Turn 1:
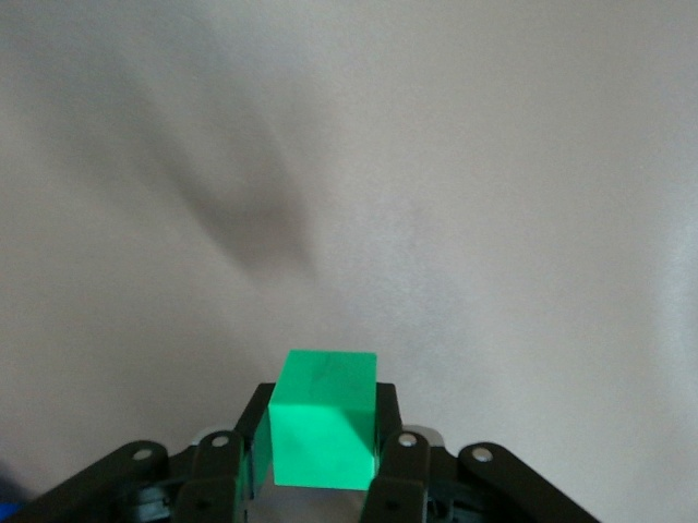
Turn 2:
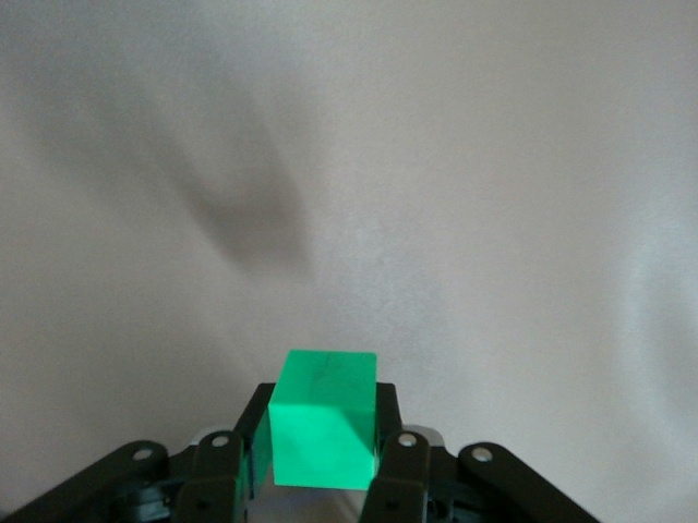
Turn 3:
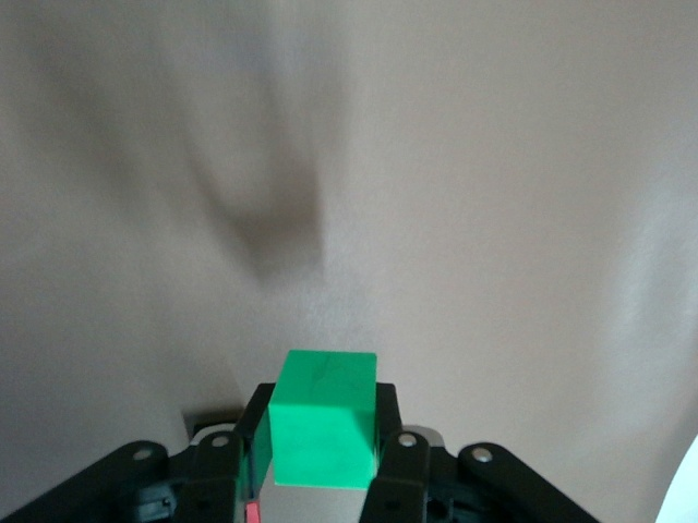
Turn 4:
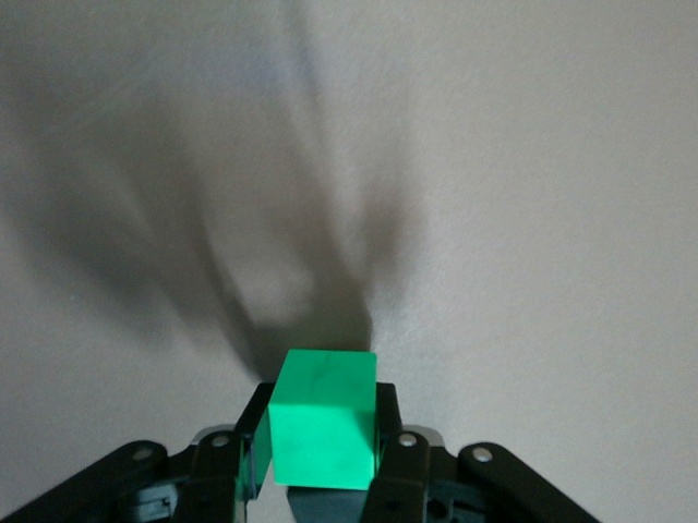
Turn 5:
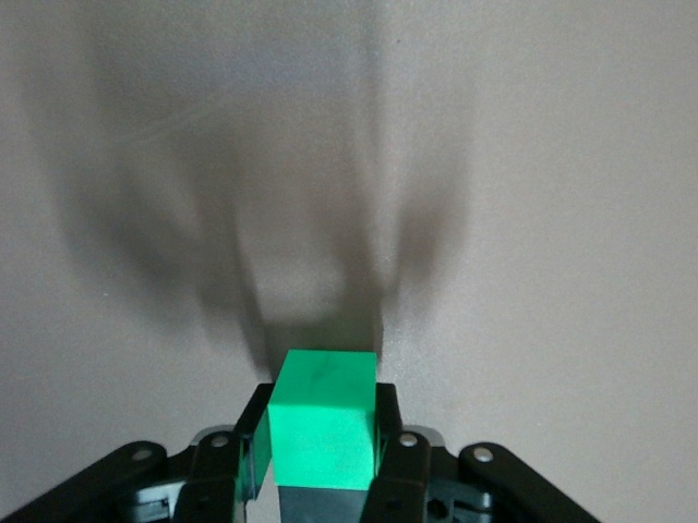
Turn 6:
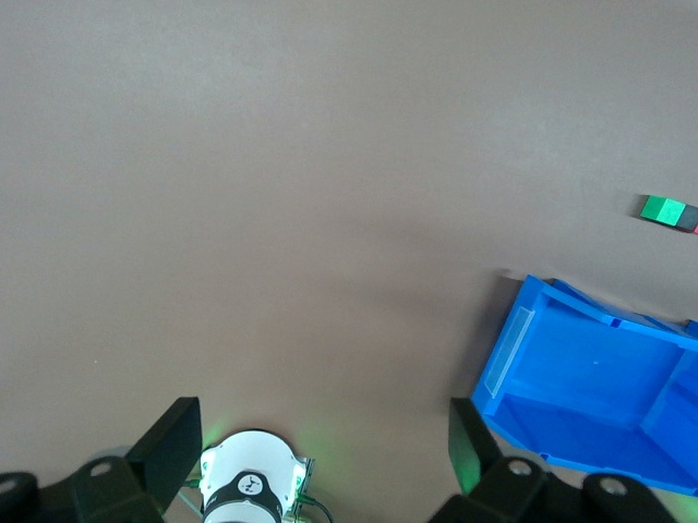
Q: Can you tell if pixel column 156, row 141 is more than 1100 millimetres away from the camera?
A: No.
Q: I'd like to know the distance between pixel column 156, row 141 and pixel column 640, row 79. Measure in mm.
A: 705 millimetres.
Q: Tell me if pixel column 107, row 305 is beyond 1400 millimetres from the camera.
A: No.
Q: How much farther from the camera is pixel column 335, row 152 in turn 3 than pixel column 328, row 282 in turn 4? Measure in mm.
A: 43 millimetres.
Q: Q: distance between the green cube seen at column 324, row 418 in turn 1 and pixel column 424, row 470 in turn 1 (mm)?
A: 35 millimetres.
